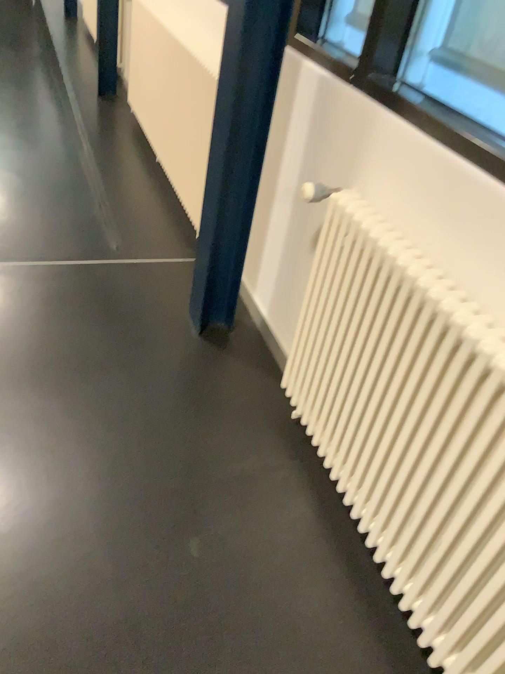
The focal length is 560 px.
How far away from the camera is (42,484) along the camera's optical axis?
1628 mm

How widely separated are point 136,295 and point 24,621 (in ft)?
4.67

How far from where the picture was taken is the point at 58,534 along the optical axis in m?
1.51

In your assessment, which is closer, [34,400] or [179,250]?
[34,400]

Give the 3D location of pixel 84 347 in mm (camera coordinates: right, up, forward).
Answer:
(-641, -68, 2139)

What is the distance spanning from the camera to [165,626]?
137 cm

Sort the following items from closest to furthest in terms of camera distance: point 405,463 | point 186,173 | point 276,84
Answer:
point 405,463 < point 276,84 < point 186,173

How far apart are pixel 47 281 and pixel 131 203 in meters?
0.93

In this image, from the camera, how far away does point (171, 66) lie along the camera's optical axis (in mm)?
3301

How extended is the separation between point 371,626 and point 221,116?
5.39 feet

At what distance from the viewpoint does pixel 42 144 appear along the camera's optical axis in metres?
3.96

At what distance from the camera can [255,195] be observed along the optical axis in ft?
7.38

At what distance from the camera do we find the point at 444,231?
52.8 inches

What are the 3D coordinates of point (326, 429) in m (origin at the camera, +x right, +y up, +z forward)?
(0.24, -0.31, 1.77)

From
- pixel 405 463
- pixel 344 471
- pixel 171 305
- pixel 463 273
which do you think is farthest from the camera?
pixel 171 305

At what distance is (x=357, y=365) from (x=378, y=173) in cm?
55

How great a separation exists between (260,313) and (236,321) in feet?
0.36

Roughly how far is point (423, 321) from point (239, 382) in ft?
3.26

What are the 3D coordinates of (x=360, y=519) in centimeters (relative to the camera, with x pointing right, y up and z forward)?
(32, -55, 163)

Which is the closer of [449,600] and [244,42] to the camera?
[449,600]

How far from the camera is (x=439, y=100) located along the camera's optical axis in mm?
1613

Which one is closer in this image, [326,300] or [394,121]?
[394,121]

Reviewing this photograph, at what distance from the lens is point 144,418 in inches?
75.0
